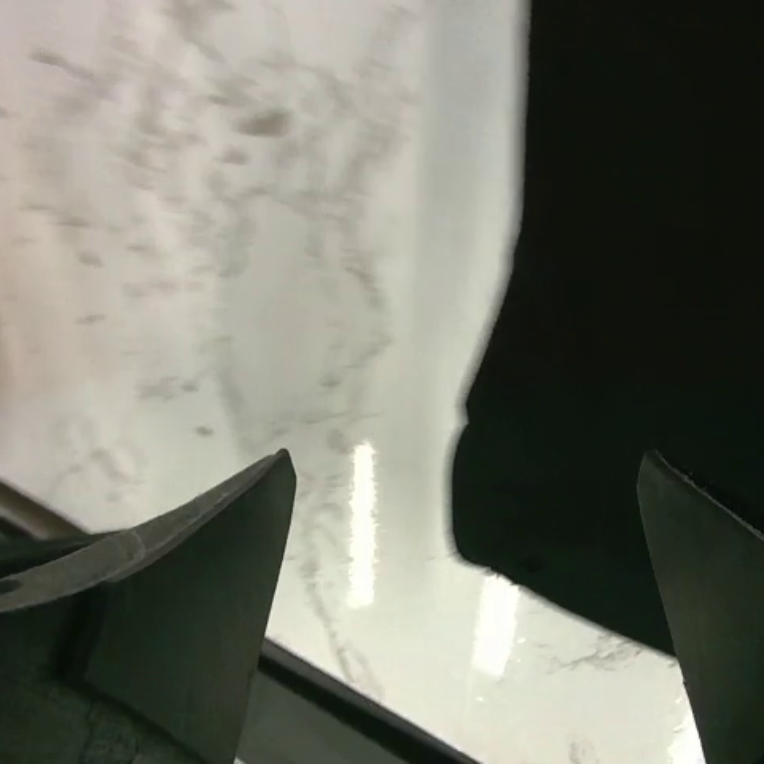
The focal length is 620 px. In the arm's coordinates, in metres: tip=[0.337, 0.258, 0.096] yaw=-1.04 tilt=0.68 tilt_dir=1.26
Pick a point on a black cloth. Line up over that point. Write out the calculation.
Black cloth: at (742, 295)
Going straight down, the gripper lands at: (571, 371)
Offset right in the picture ≈ 0.050 m
Offset up in the picture ≈ 0.032 m
Picture right, in the arm's axes = (cos(yaw), sin(yaw)) = (cos(-1.04), sin(-1.04)) = (0.506, -0.862)
Picture up, in the arm's axes = (-sin(yaw), cos(yaw)) = (0.862, 0.506)
Move = offset right * picture right + offset up * picture up = 0.050 * (0.506, -0.862) + 0.032 * (0.862, 0.506) = (0.053, -0.027) m
Goal = tip + move = (0.337, 0.258) + (0.053, -0.027) = (0.390, 0.231) m
Length of the move = sqrt(0.053^2 + (-0.027)^2) = 0.059 m
Already lined up (within 0.02 m)? 0.059 >= 0.02, so no
